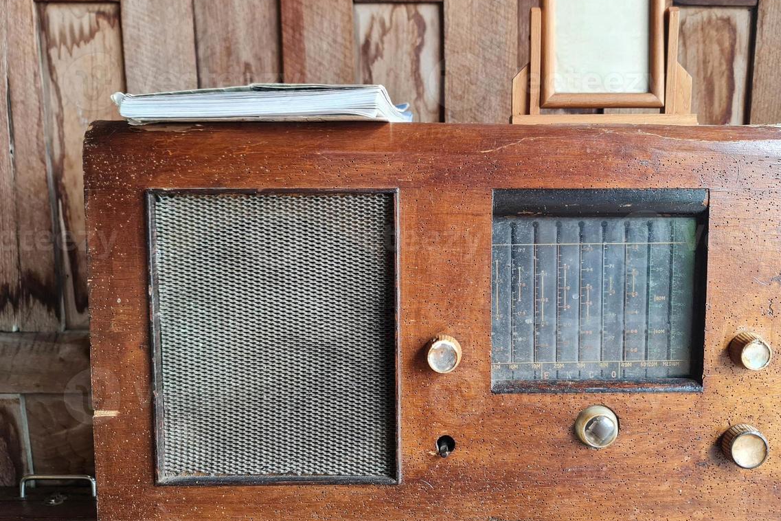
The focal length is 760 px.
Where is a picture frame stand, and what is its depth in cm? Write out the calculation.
Location: (665, 117)
Opposite edges: (511, 90), (690, 88)
Size in the image = sqrt((690 - 511)**2 + (90 - 88)**2) = 179 px
Actual size ~ 14.0 cm
Distance = focal length * actual size / size in the image = 760 * 14.0 / 179 = 59.4 cm
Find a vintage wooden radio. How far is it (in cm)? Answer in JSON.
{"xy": [473, 338], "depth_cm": 54.1}
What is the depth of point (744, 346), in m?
0.532
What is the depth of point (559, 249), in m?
0.546
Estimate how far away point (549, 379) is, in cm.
55.5
